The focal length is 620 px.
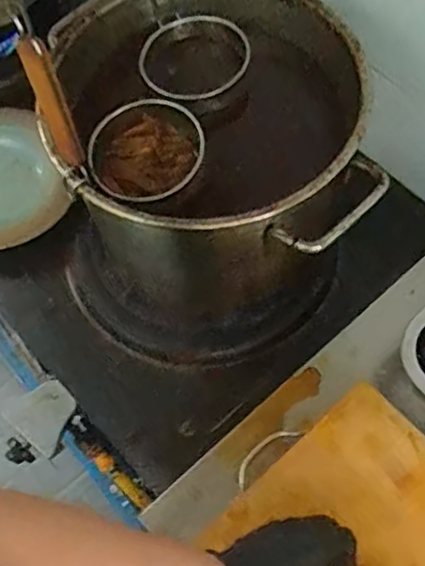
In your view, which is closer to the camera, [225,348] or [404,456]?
[404,456]

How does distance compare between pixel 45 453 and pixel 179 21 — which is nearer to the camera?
pixel 179 21

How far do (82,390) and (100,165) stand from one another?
30.3 cm

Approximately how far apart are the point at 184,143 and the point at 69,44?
155 mm

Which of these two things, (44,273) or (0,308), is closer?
(44,273)

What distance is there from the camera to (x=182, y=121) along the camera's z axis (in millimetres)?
650

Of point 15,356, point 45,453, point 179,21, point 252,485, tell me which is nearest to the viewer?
point 252,485

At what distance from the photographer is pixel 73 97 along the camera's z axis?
0.698 m

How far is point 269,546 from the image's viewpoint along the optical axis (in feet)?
1.698

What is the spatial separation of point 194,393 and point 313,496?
224 mm

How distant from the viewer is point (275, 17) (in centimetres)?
70.8

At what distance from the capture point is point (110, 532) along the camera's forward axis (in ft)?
1.419

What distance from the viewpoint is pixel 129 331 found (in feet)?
2.563

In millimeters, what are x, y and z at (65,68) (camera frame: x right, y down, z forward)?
(-148, -217, 649)

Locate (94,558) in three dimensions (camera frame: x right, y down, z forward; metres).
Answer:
(-0.080, 0.186, 0.412)

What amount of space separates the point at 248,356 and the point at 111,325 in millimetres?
176

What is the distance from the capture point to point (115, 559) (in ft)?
1.381

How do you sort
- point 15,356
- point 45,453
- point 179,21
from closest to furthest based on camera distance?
point 179,21, point 45,453, point 15,356

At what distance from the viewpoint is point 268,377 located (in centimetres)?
77.4

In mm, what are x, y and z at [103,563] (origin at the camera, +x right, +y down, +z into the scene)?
(-74, 191, 414)

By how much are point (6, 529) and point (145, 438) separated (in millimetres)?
393

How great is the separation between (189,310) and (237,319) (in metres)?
0.060

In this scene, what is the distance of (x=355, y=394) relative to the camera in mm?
621
